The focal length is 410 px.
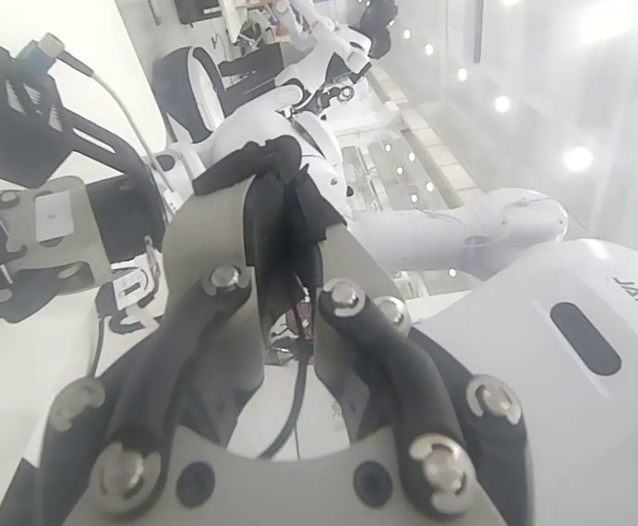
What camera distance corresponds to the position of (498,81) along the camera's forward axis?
4.681 m

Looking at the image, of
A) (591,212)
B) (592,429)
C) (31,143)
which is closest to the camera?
(31,143)

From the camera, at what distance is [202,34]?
321.1 centimetres

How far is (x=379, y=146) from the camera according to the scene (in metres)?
5.409

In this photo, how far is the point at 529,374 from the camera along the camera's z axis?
38.3 cm

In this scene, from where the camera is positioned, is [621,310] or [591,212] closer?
[621,310]

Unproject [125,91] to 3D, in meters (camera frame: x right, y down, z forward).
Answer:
(-0.312, -0.276, 0.601)

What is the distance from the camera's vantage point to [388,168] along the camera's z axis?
523.2cm

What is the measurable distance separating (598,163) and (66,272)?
463.6cm

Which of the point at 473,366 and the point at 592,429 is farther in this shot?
the point at 473,366

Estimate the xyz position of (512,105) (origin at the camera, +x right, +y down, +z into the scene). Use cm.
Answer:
(219.9, -183.7, 457.5)

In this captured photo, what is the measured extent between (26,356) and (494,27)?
17.934ft

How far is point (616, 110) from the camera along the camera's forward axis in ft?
11.581

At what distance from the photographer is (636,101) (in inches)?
132.18

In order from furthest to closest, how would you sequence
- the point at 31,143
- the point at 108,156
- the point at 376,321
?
1. the point at 108,156
2. the point at 31,143
3. the point at 376,321

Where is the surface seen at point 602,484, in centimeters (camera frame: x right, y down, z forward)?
(19.5, 14.6, 33.1)

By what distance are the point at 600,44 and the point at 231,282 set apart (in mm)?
4569

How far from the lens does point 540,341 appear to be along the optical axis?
39.2 centimetres

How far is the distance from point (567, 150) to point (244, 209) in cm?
486.1

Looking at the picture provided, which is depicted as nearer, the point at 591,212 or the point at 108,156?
the point at 108,156

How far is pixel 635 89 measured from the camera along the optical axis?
3.318 m

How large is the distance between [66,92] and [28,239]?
0.334 meters
